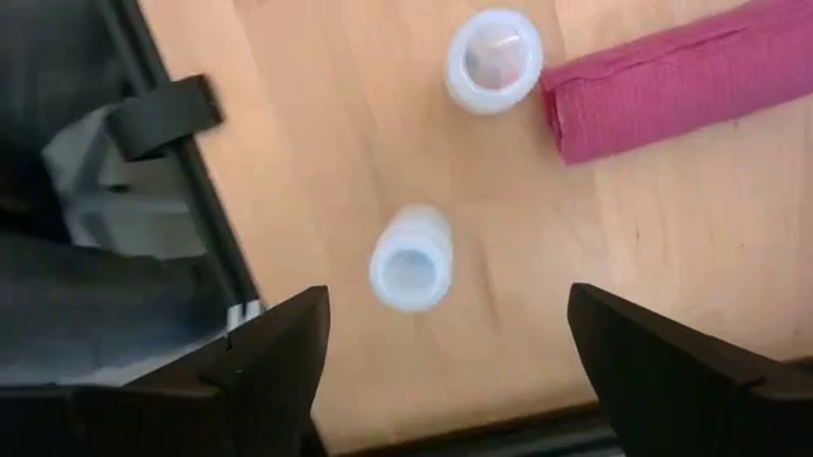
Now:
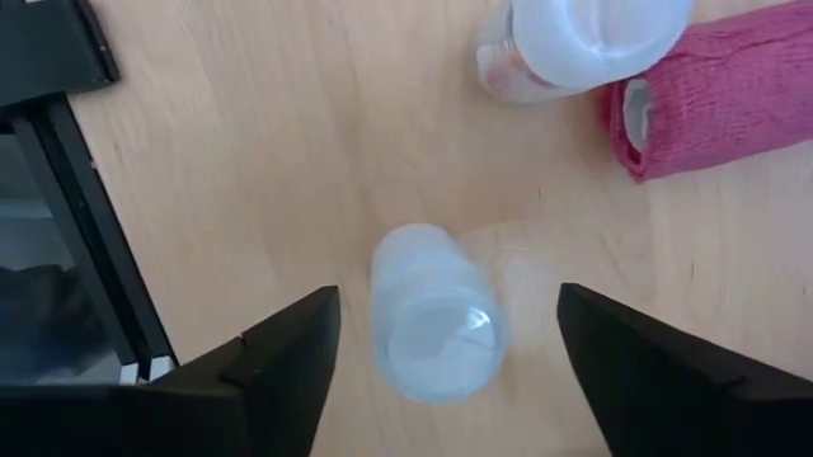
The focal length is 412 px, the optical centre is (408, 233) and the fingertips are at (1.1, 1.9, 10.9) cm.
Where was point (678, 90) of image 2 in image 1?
[576, 103]
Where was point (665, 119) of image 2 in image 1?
[569, 123]
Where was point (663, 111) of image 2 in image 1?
[567, 117]
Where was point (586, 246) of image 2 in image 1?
[547, 216]
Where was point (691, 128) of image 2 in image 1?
[590, 128]
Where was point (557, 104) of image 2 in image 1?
[514, 114]
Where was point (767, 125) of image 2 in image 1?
[652, 121]
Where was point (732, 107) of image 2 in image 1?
[617, 111]
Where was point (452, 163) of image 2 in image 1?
[440, 159]
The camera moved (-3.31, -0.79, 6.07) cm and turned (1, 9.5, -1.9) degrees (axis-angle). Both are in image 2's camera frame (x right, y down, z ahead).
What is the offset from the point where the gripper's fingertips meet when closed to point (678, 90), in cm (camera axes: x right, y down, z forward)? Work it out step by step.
Same point in image 1: (576, 103)
Lens distortion: small
Corrected for the turn = (576, 103) rotated by (-1, -9.5, 1.9) degrees = (504, 122)
Disparity in x = 504 - 678 = -174 px
Pixels from centre = 504 - 408 = 96 px
Depth = (focal length × move right - pixels from centre × move ahead) / disparity = (412 × (-3.31) - 96 × 6.07) / (-174) = (-1363.72 - 582.72) / (-174) = -1946.44 / (-174) = 11.2 cm
Right of the camera = (x - centre x) × depth / focal length = (678 - 408) × 11.2 / 412 = 7.3 cm
Down from the camera = (y - centre y) × depth / focal length = (90 - 233) × 11.2 / 412 = -3.9 cm
From the fingertips = (right, down, depth) - fingertips = (7.3, -3.9, 11.2) - (1.1, 1.9, 10.9) = (6.2, -5.8, 0.3) cm
Between the fingers? no
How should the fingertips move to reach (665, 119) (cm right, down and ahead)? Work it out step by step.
Same point in image 1: (569, 123)
Lens distortion: small
Corrected for the turn = (569, 123) rotated by (-1, -9.5, 1.9) degrees = (497, 140)
Disparity in x = 497 - 665 = -168 px
Pixels from centre = 497 - 408 = 89 px
Depth = (focal length × move right - pixels from centre × move ahead) / disparity = (412 × (-3.31) - 89 × 6.07) / (-168) = (-1363.72 - 540.23) / (-168) = -1903.95 / (-168) = 11.3 cm
Right of the camera = (x - centre x) × depth / focal length = (665 - 408) × 11.3 / 412 = 7.0 cm
Down from the camera = (y - centre y) × depth / focal length = (119 - 233) × 11.3 / 412 = -3.1 cm
From the fingertips = (right, down, depth) - fingertips = (7.0, -3.1, 11.3) - (1.1, 1.9, 10.9) = (5.9, -5.0, 0.4) cm
Between the fingers? no
